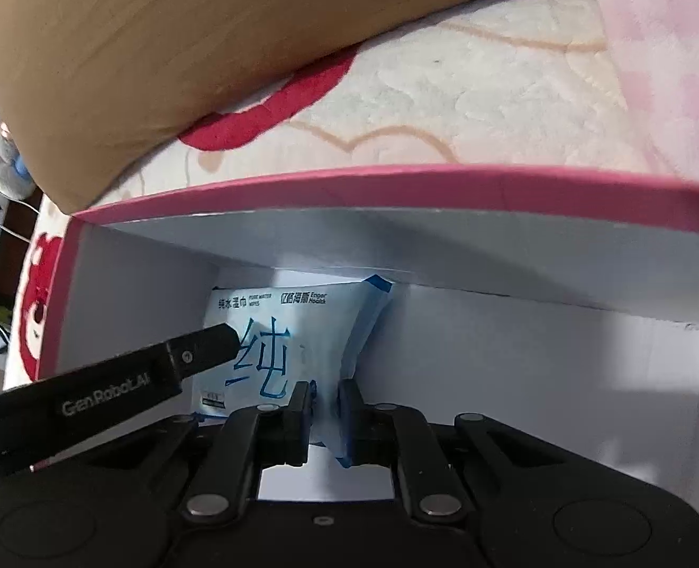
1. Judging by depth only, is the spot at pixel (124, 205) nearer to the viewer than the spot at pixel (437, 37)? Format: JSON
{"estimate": true}
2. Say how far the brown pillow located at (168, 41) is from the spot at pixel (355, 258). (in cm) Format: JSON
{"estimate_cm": 19.2}
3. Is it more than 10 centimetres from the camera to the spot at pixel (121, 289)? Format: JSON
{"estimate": true}
